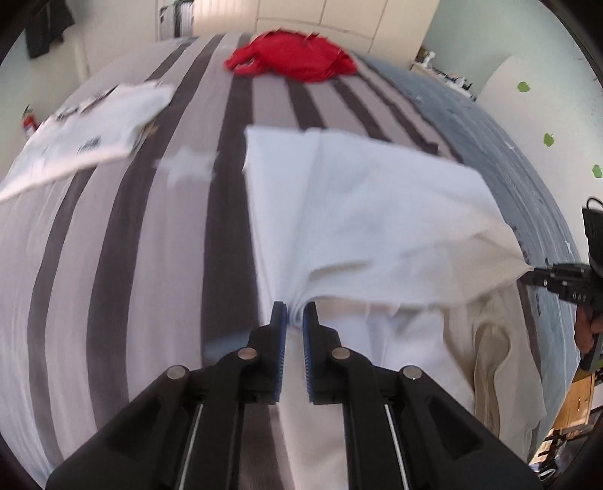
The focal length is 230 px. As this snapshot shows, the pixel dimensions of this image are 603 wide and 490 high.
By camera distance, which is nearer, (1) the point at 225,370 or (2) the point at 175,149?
(1) the point at 225,370

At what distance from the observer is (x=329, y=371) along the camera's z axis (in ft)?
0.236

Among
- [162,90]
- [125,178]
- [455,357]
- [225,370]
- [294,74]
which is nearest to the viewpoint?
[225,370]

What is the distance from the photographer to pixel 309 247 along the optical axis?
165 millimetres

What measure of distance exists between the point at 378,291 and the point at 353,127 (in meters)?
0.266

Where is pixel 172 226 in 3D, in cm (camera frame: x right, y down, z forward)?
(-10.5, -1.8, 17.7)

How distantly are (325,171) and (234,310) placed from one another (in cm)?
15.3

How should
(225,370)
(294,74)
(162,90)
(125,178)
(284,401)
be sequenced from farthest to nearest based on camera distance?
1. (294,74)
2. (162,90)
3. (125,178)
4. (284,401)
5. (225,370)

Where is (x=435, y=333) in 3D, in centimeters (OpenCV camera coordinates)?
(11.6, 7.2, 15.9)

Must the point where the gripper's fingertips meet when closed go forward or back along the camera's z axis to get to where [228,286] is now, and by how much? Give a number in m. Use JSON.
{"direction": "forward", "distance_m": 0.033}

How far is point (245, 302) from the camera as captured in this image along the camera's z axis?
0.160 metres

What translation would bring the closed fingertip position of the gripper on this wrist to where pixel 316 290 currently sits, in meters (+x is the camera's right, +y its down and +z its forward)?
(0.013, -0.007, 0.014)

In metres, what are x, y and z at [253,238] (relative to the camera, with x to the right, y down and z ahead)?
(-0.035, -0.007, 0.186)

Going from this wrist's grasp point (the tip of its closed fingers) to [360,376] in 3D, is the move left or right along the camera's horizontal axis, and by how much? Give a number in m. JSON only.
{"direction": "right", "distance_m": 0.020}

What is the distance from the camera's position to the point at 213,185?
20.5 cm

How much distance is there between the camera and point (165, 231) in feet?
0.570

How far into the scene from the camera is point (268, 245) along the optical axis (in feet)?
0.524

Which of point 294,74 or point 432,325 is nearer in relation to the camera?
point 432,325

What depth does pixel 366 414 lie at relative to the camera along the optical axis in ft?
0.159

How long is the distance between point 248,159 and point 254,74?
0.296 m

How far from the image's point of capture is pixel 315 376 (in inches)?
2.75

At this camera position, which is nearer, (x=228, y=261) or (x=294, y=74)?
(x=228, y=261)

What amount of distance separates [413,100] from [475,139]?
240 mm

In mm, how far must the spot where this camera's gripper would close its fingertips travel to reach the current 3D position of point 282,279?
23

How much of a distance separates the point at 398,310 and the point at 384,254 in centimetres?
4.7

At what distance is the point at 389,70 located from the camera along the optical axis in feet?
2.034

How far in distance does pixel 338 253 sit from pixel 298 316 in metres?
0.059
